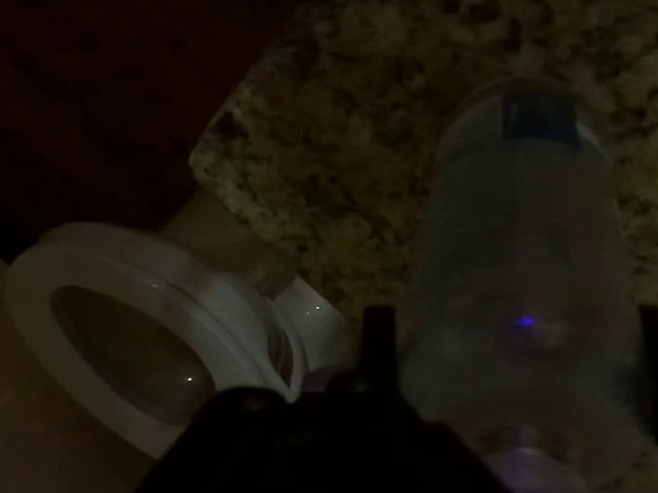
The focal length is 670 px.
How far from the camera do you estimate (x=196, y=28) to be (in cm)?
123.0

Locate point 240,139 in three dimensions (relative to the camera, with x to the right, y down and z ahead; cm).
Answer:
(-3.7, -4.5, 29.1)

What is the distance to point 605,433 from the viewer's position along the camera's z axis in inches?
4.88

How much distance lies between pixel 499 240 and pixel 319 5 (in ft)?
0.466

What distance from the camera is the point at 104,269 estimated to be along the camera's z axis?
1.037 metres

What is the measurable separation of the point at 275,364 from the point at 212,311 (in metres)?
0.144

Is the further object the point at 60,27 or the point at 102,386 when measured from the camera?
the point at 60,27

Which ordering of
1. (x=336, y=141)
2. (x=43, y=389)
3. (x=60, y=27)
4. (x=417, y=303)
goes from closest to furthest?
1. (x=417, y=303)
2. (x=336, y=141)
3. (x=60, y=27)
4. (x=43, y=389)

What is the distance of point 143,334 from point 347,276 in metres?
0.989

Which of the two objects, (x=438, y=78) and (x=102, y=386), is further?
(x=102, y=386)

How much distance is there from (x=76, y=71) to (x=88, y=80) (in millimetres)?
28

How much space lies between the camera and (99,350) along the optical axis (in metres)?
1.198

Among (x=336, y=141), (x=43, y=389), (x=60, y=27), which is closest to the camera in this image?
(x=336, y=141)

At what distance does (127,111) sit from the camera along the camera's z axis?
54.73 inches

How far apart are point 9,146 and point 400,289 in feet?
4.865

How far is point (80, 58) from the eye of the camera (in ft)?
4.485

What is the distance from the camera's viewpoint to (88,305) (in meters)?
1.173

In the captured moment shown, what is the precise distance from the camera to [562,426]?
0.403 ft

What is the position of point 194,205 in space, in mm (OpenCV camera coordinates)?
(-254, -78, 1316)

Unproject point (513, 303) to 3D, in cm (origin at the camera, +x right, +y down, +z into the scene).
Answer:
(3.7, 1.1, 13.0)

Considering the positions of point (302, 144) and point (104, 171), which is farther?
point (104, 171)

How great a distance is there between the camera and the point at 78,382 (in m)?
1.206

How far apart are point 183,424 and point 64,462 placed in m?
0.424
